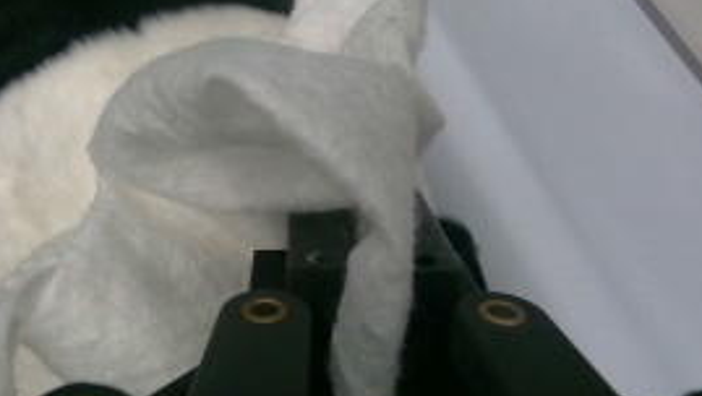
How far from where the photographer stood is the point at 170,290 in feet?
0.327

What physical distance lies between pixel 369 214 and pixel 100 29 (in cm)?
9.4

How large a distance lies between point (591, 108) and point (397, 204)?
0.627 ft

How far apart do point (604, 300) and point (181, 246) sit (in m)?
0.174

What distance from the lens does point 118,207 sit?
101 millimetres

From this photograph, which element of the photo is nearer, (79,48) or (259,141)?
(259,141)

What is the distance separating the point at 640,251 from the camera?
227mm

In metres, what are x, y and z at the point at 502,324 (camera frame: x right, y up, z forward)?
(0.018, -0.015, 0.071)

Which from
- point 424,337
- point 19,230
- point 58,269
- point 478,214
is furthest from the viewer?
point 478,214

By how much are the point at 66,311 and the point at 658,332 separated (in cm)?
20.3

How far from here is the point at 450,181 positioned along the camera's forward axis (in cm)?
23.5

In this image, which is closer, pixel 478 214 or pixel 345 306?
pixel 345 306

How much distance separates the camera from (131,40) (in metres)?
0.136

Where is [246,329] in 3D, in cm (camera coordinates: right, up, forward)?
(-1.3, -1.6, 6.8)

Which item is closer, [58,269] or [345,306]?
[345,306]

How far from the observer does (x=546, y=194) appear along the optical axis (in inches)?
9.21

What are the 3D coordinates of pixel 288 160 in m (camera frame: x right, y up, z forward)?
(-0.010, 0.006, 0.091)

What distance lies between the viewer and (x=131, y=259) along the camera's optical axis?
9.9 cm

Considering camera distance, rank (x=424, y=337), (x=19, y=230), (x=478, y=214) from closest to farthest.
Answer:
1. (x=424, y=337)
2. (x=19, y=230)
3. (x=478, y=214)

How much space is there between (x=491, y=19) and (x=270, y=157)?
0.199 meters

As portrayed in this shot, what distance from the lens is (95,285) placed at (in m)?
0.097

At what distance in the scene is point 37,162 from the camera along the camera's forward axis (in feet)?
0.413

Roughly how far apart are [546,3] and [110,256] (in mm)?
232
